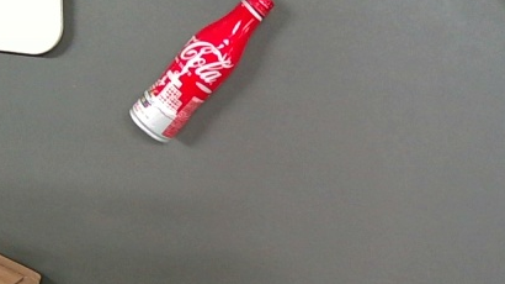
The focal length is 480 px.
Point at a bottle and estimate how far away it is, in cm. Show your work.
Pixel: (206, 61)
Opposite edges: (185, 44), (225, 80)
Apparent size = sqrt((225 - 185)^2 + (80 - 44)^2) = 54 px
Real size ≈ 5.0 cm
Depth = focal length * real size / apparent size = 480 * 5.0 / 54 = 44.4 cm
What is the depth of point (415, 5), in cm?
50.3
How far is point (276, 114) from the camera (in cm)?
53.7
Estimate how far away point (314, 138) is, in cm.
54.3
